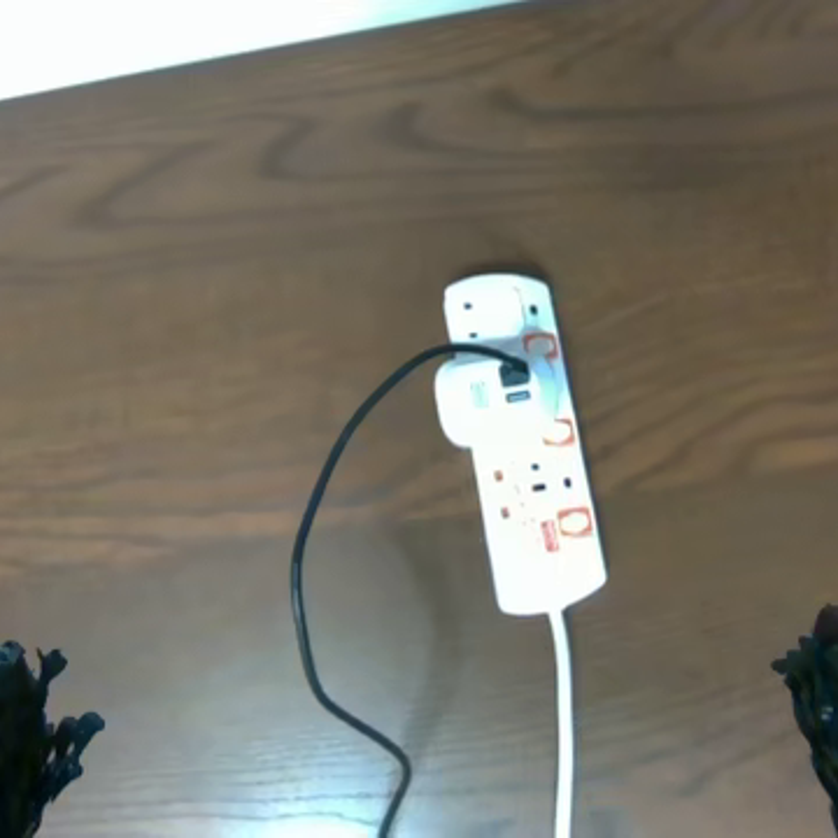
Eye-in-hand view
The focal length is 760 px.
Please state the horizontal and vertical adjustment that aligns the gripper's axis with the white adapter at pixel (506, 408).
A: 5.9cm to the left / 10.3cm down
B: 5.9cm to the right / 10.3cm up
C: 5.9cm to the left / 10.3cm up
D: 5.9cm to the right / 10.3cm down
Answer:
D
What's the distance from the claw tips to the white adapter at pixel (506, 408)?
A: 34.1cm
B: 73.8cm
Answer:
A
